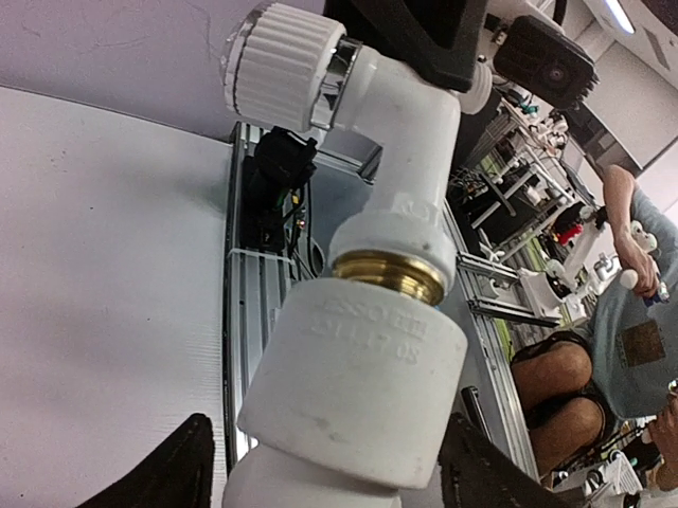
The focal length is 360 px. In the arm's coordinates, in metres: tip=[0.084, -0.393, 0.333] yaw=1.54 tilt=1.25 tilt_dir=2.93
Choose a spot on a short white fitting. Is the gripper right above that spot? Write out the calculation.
Short white fitting: at (352, 394)
Spot straight below the gripper: (331, 430)
Gap right in the image ≈ -0.017 m (as if seen from straight overhead; perspective puts the point's pixel right of the landing spot)
Gap up in the image ≈ -0.005 m (as if seen from straight overhead; perspective puts the point's pixel above the landing spot)
Image right, in the arm's axes = (cos(yaw), sin(yaw)) = (cos(1.54), sin(1.54)) = (0.031, 1.000)
Image up, in the arm's axes = (-sin(yaw), cos(yaw)) = (-1.000, 0.031)
Move = gap right × image right + gap up × image up = -0.017 × (0.031, 1.000) + (-0.005) × (-1.000, 0.031) = (0.004, -0.017) m
Target = tip + move = (0.084, -0.393) + (0.004, -0.017) = (0.088, -0.410) m
Distance to move = √(0.004² + (-0.017)²) = 0.017 m
Lined up (within 0.02 m)? 0.017 < 0.02, so yes
